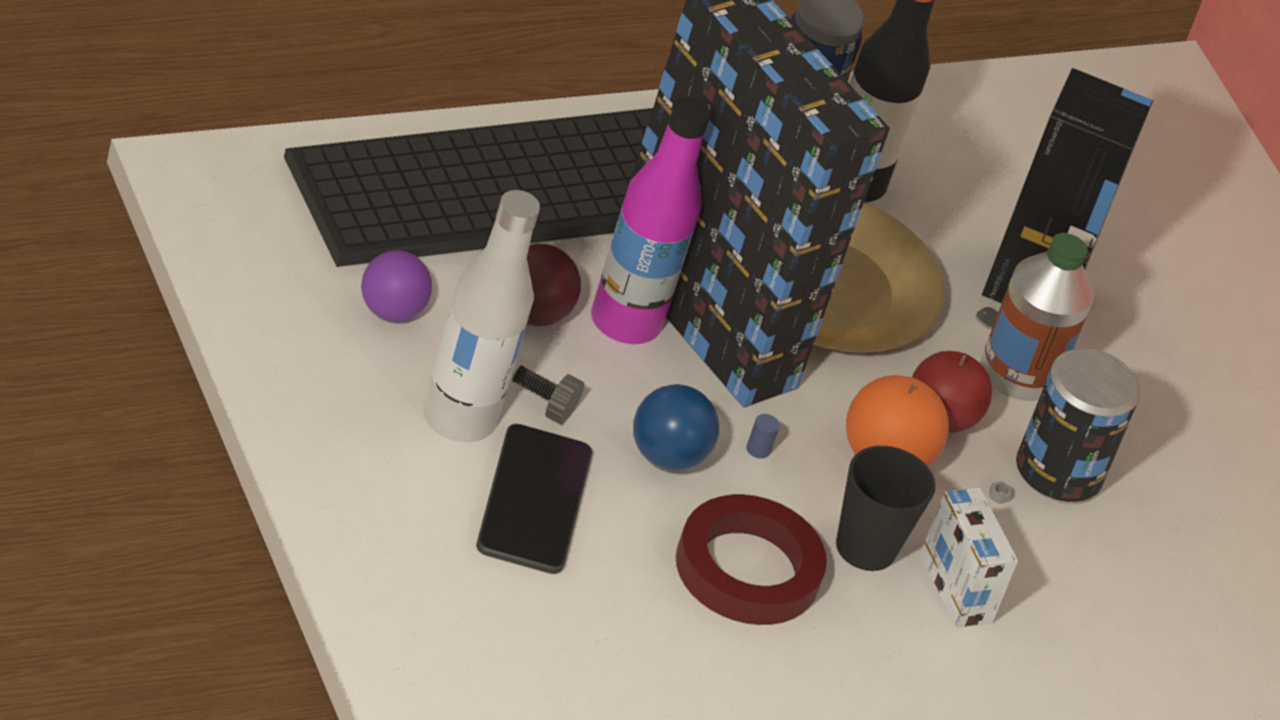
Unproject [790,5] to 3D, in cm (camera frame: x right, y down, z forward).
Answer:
(17.5, -41.1, 560.8)

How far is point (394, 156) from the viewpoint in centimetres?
398.2

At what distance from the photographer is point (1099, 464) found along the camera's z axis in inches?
152.06

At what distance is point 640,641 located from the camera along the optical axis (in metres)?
3.679

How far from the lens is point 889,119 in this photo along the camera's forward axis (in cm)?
402.8

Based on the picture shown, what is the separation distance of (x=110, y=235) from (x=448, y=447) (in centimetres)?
138.1

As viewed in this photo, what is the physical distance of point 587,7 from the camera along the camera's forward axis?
18.119ft

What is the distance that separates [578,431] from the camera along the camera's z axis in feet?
12.546

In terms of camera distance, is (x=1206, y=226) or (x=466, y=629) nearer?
(x=466, y=629)

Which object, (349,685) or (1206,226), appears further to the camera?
(1206,226)

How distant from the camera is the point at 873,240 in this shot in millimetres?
4049

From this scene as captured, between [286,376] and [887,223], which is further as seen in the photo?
[887,223]

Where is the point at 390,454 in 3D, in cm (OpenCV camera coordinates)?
(-19.4, 7.4, 376.0)

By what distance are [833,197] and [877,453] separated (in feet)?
0.671

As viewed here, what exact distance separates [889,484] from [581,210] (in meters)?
0.381

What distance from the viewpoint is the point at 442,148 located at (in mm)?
3998

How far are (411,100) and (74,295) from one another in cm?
52.0
